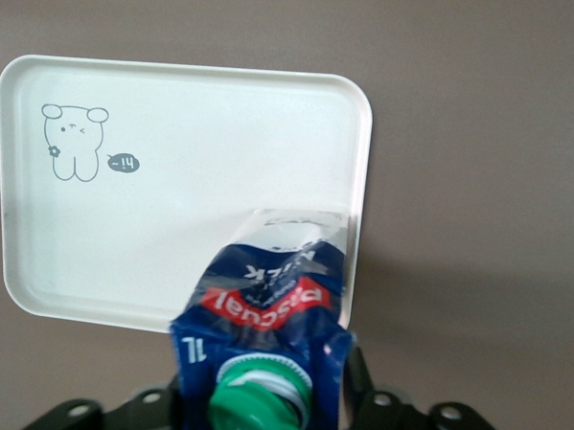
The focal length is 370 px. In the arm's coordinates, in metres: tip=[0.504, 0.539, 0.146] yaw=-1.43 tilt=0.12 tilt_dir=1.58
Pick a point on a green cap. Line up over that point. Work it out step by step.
Green cap: at (259, 418)
Spot straight below the gripper: (279, 366)
Error right in the image ~ 0.004 m
Error up in the image ~ 0.011 m (as if seen from straight overhead; perspective puts the point's pixel below the landing spot)
Image right, in the arm's axes = (cos(yaw), sin(yaw)) = (cos(-1.43), sin(-1.43)) = (0.140, -0.990)
Image up, in the arm's axes = (-sin(yaw), cos(yaw)) = (0.990, 0.140)
Move = error right * image right + error up * image up = 0.004 * (0.140, -0.990) + 0.011 * (0.990, 0.140) = (0.011, -0.002) m
Target = tip + move = (0.504, 0.539) + (0.011, -0.002) = (0.515, 0.537) m
Length of the move = sqrt(0.011**2 + (-0.002)**2) = 0.011 m
Lined up already (within 0.02 m)? 0.011 < 0.02, so yes
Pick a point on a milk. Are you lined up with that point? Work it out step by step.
Milk: at (264, 306)
Spot straight below the gripper: (279, 366)
Error right in the image ~ 0.000 m
Error up in the image ~ 0.034 m
Image right, in the arm's axes = (cos(yaw), sin(yaw)) = (cos(-1.43), sin(-1.43)) = (0.140, -0.990)
Image up, in the arm's axes = (-sin(yaw), cos(yaw)) = (0.990, 0.140)
Move = error right * image right + error up * image up = 0.000 * (0.140, -0.990) + 0.034 * (0.990, 0.140) = (0.034, 0.005) m
Target = tip + move = (0.504, 0.539) + (0.034, 0.005) = (0.538, 0.544) m
Length of the move = sqrt(0.034**2 + 0.005**2) = 0.034 m
Lined up (within 0.02 m)? 0.034 >= 0.02, so no
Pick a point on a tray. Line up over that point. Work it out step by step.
Tray: at (168, 212)
Spot straight below the gripper: (279, 366)
Error right in the image ~ -0.118 m
Error up in the image ~ 0.062 m
Image right, in the arm's axes = (cos(yaw), sin(yaw)) = (cos(-1.43), sin(-1.43)) = (0.140, -0.990)
Image up, in the arm's axes = (-sin(yaw), cos(yaw)) = (0.990, 0.140)
Move = error right * image right + error up * image up = -0.118 * (0.140, -0.990) + 0.062 * (0.990, 0.140) = (0.045, 0.126) m
Target = tip + move = (0.504, 0.539) + (0.045, 0.126) = (0.549, 0.665) m
Length of the move = sqrt(0.045**2 + 0.126**2) = 0.134 m
Lined up already (within 0.02 m)? 0.134 >= 0.02, so no
